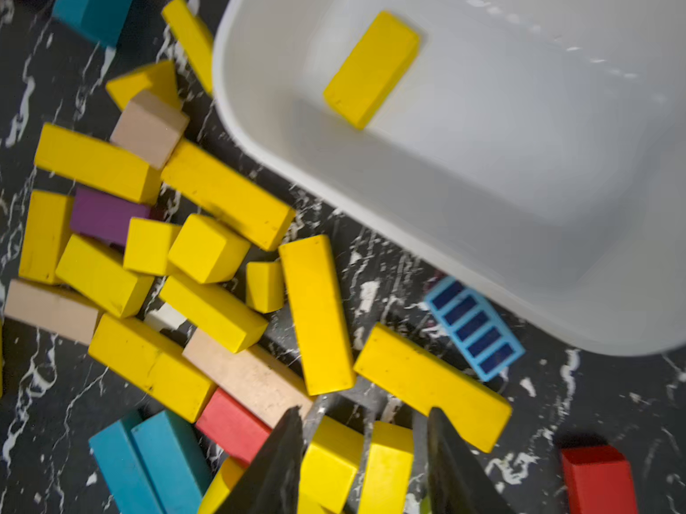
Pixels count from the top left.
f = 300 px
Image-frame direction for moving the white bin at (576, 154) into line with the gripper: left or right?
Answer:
left
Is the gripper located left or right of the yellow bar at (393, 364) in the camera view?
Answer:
left
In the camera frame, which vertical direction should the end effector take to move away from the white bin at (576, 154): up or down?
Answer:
down
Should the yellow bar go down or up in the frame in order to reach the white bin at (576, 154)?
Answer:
up
